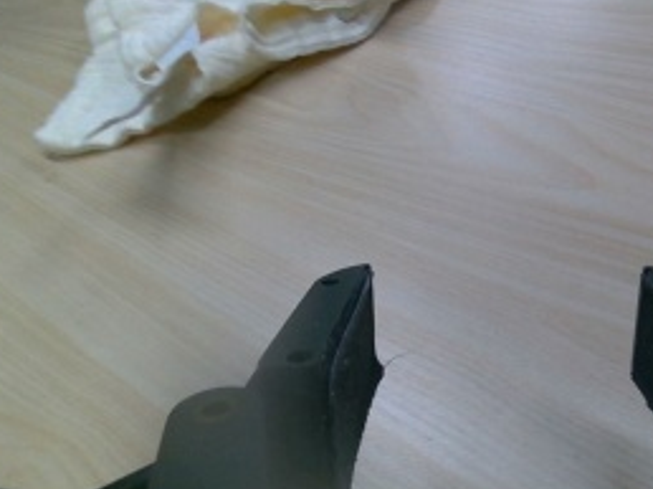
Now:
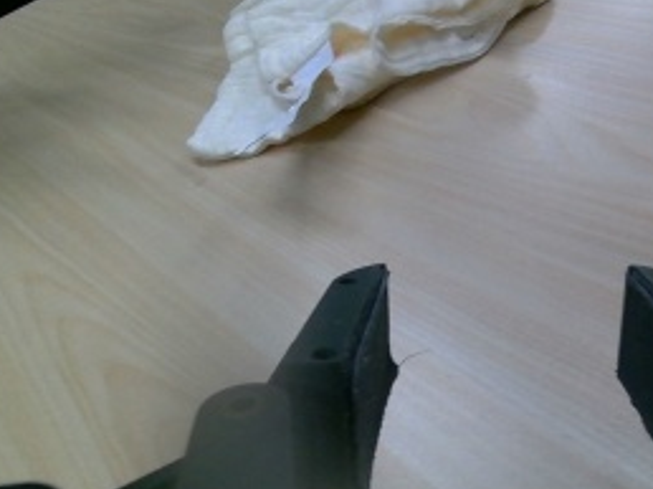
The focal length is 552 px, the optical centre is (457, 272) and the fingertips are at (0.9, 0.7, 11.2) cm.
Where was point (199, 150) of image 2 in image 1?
[49, 142]
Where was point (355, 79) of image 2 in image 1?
[223, 64]
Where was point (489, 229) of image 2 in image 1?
[362, 221]
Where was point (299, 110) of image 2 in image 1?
[161, 97]
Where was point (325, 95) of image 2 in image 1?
[190, 80]
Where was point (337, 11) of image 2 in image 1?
out of view
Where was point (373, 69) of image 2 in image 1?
[243, 53]
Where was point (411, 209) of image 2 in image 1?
[280, 202]
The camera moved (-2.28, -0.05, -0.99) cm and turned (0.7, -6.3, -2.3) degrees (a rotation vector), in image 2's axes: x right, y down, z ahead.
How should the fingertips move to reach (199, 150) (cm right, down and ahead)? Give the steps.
Same point in image 1: (49, 142)
Lens distortion: small
Corrected for the turn = (49, 142) rotated by (-0.7, 6.3, 2.3) degrees = (142, 144)
Parallax in x = 142 − 199 = -57 px
Pixels from centre = 142 − 457 = -315 px
Depth = (focal length × move right − pixels from centre × move ahead) ÷ parallax = (552 × (-2.28) − (-315) × (-0.99)) ÷ (-57) = (-1258.56 − 311.85) ÷ (-57) = -1570.41 ÷ (-57) = 27.6 cm
Right of the camera = (x − centre x) × depth ÷ focal length = (199 − 457) × 27.6 ÷ 552 = -12.9 cm
Down from the camera = (y − centre y) × depth ÷ focal length = (150 − 272) × 27.6 ÷ 552 = -6.1 cm
From the fingertips = (right, down, depth) − fingertips = (-12.9, -6.1, 27.6) − (0.9, 0.7, 11.2) = (-13.8, -6.8, 16.4) cm
Between the fingers? no
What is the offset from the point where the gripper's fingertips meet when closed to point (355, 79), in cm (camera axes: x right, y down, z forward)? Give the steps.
Same point in image 1: (223, 64)
Lens distortion: small
Corrected for the turn = (223, 64) rotated by (-0.7, 6.3, 2.3) degrees = (300, 72)
Parallax in x = 300 − 355 = -55 px
Pixels from centre = 300 − 457 = -157 px
Depth = (focal length × move right − pixels from centre × move ahead) ÷ parallax = (552 × (-2.28) − (-157) × (-0.99)) ÷ (-55) = (-1258.56 − 155.43) ÷ (-55) = -1413.99 ÷ (-55) = 25.7 cm
Right of the camera = (x − centre x) × depth ÷ focal length = (355 − 457) × 25.7 ÷ 552 = -4.7 cm
Down from the camera = (y − centre y) × depth ÷ focal length = (79 − 272) × 25.7 ÷ 552 = -9.0 cm
From the fingertips = (right, down, depth) − fingertips = (-4.7, -9.0, 25.7) − (0.9, 0.7, 11.2) = (-5.6, -9.7, 14.5) cm
Between the fingers? no
